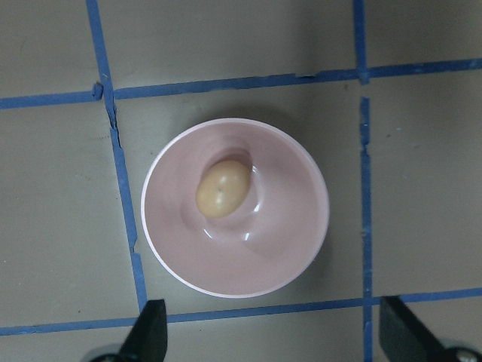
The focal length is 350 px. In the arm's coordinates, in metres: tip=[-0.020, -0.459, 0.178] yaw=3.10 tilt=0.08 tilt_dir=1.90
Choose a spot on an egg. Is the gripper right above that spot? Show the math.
Egg: at (223, 188)
Going straight down, the gripper lands at: (251, 205)
Gap right in the picture ~ -0.026 m
Gap up in the picture ~ 0.023 m
Picture right, in the arm's axes = (cos(yaw), sin(yaw)) = (cos(3.10), sin(3.10)) = (-0.999, 0.042)
Picture up, in the arm's axes = (-sin(yaw), cos(yaw)) = (-0.042, -0.999)
Move = gap right * picture right + gap up * picture up = -0.026 * (-0.999, 0.042) + 0.023 * (-0.042, -0.999) = (0.025, -0.024) m
Goal = tip + move = (-0.020, -0.459) + (0.025, -0.024) = (0.005, -0.483) m
Distance to move = sqrt(0.025**2 + (-0.024)**2) = 0.035 m
Lined up (within 0.02 m)? 0.035 >= 0.02, so no
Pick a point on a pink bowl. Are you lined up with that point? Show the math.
Pink bowl: at (246, 253)
Going straight down, the gripper lands at: (251, 205)
Gap right in the picture ~ -0.006 m
Gap up in the picture ~ -0.039 m
Picture right, in the arm's axes = (cos(yaw), sin(yaw)) = (cos(3.10), sin(3.10)) = (-0.999, 0.042)
Picture up, in the arm's axes = (-sin(yaw), cos(yaw)) = (-0.042, -0.999)
Move = gap right * picture right + gap up * picture up = -0.006 * (-0.999, 0.042) + (-0.039) * (-0.042, -0.999) = (0.008, 0.039) m
Goal = tip + move = (-0.020, -0.459) + (0.008, 0.039) = (-0.012, -0.420) m
Distance to move = sqrt(0.008**2 + 0.039**2) = 0.040 m
Lined up (within 0.02 m)? 0.040 >= 0.02, so no
